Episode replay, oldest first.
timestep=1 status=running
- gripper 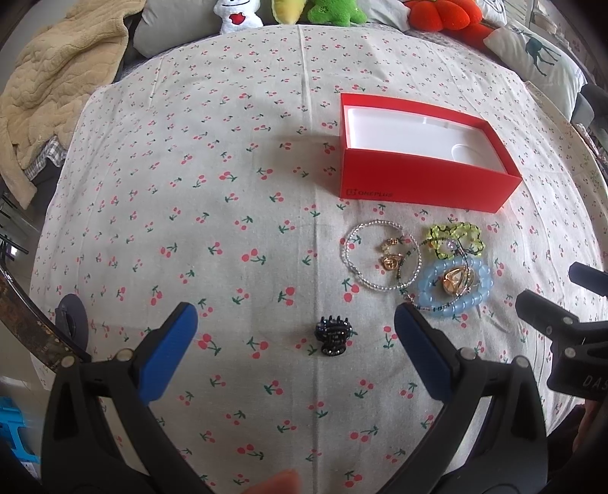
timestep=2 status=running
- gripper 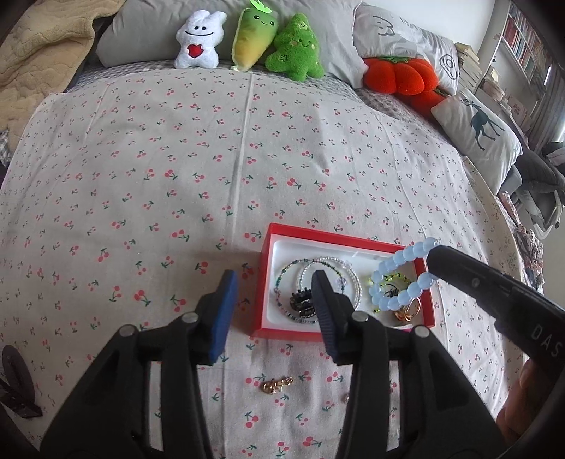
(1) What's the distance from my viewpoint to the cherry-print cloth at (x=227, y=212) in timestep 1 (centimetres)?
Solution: 19.1 cm
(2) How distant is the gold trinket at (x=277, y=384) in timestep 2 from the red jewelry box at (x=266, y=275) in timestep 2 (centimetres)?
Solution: 10.5 cm
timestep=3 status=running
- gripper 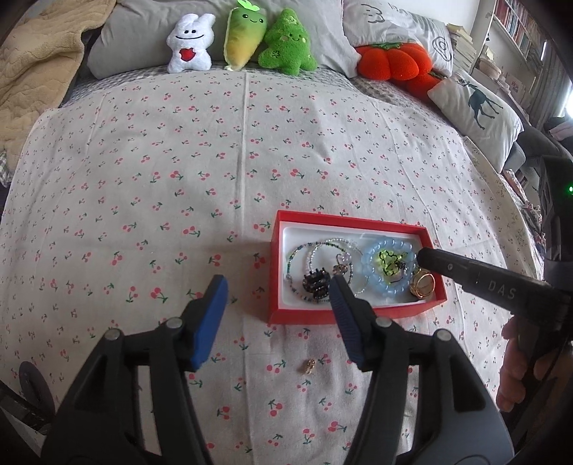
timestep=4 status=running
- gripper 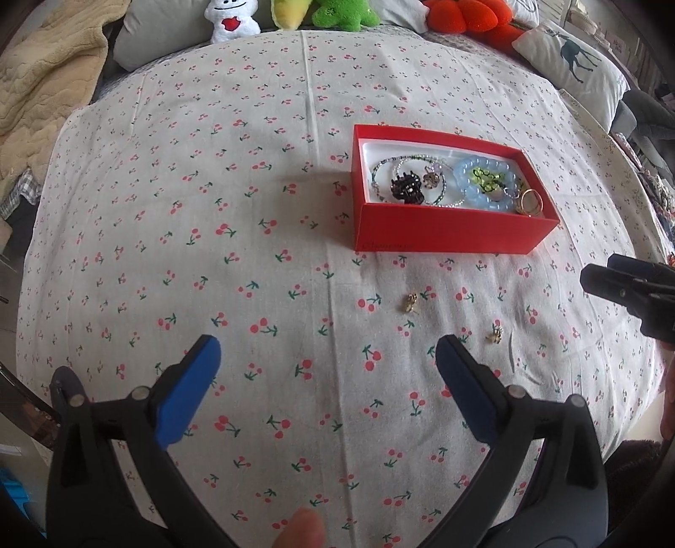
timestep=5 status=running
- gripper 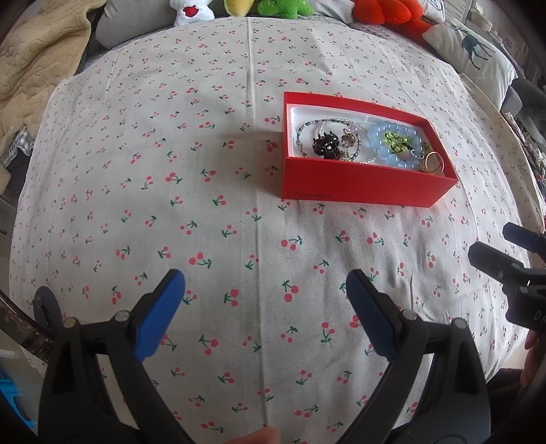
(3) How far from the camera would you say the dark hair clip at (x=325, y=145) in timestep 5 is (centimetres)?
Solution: 15.6 cm
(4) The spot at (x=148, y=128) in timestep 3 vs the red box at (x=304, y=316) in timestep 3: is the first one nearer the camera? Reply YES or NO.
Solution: NO
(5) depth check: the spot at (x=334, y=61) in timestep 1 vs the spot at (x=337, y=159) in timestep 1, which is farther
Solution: The spot at (x=334, y=61) in timestep 1
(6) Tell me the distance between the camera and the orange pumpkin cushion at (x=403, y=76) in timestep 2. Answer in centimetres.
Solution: 51.5 cm
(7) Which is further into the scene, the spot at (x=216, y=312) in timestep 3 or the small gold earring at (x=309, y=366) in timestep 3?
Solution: The small gold earring at (x=309, y=366) in timestep 3
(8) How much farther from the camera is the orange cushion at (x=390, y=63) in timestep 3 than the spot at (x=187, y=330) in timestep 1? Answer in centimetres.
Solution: 42.9 cm
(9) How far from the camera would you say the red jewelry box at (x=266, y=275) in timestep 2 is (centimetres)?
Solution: 15.8 cm
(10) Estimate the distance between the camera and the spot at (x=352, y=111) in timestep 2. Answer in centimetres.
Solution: 38.3 cm
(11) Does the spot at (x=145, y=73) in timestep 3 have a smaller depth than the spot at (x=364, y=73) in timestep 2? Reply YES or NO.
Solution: YES
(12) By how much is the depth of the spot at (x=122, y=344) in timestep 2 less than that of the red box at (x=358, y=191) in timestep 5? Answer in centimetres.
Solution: 11.4 cm
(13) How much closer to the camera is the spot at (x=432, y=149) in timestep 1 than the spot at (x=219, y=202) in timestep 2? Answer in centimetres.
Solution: 6.0 cm
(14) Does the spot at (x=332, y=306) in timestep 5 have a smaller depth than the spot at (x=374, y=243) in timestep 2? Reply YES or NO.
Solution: YES
